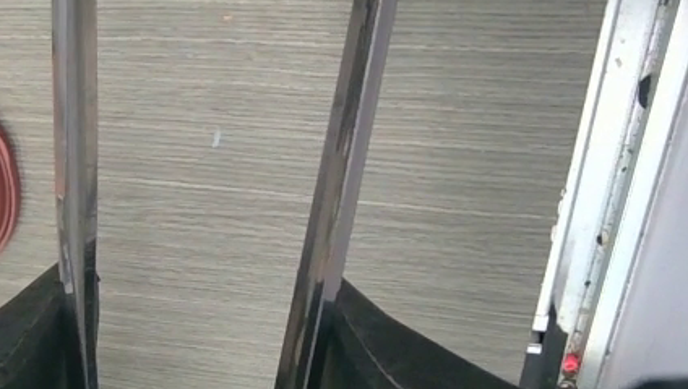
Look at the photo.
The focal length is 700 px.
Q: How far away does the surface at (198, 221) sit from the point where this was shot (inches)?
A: 12.8
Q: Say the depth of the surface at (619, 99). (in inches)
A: 12.8
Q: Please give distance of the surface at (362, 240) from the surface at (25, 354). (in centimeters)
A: 24.0
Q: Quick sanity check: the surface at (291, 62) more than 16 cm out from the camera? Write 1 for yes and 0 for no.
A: 1
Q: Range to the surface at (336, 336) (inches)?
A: 4.1
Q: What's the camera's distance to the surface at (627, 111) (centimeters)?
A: 33.0
